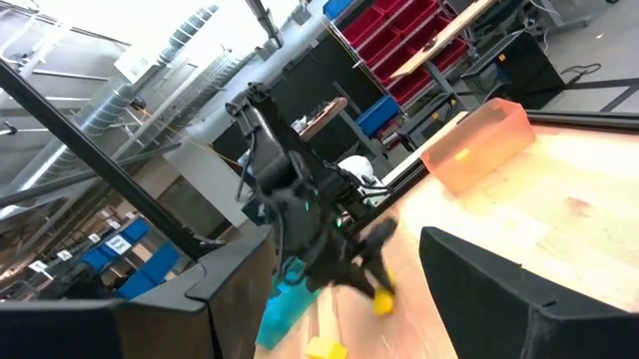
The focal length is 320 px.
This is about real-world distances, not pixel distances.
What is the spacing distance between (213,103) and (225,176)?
115.4 centimetres

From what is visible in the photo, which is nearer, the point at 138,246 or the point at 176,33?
the point at 176,33

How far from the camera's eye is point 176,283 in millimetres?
64

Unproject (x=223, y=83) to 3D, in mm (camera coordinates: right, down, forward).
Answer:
(-1513, -1515, 4985)

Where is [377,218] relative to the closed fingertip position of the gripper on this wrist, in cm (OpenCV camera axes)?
(12.4, 7.1, 65.1)

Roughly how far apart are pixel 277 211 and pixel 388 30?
4.166 metres

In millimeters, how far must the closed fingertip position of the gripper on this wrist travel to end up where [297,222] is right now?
305

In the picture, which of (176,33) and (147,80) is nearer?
(176,33)

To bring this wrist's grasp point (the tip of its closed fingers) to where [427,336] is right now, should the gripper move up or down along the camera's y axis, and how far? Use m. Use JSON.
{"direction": "down", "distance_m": 0.174}

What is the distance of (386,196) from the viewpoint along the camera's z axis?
2.544 feet

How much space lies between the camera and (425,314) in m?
0.424

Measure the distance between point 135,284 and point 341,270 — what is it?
3.940 meters

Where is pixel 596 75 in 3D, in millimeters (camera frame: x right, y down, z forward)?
(1847, -709, 2138)

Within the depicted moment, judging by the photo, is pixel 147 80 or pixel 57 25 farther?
pixel 147 80

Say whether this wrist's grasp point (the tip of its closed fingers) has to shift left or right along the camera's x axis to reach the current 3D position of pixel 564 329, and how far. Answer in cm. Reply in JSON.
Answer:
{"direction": "right", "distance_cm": 2.9}

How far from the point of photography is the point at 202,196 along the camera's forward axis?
5.092 meters

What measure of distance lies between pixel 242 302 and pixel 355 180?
2.368ft

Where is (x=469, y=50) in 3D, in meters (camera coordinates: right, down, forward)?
(1.781, -1.563, 3.828)

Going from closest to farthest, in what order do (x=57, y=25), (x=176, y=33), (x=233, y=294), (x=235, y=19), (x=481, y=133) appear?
(x=233, y=294) < (x=481, y=133) < (x=57, y=25) < (x=176, y=33) < (x=235, y=19)

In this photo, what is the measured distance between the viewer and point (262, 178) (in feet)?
1.593

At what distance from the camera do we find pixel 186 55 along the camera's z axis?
4.180 m

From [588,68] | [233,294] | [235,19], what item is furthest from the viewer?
[235,19]

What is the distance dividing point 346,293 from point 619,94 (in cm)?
217.4

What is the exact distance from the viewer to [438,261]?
0.092 m

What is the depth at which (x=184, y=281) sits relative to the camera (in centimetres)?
6.5

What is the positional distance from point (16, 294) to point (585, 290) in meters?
4.032

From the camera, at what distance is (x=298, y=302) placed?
26.57 inches
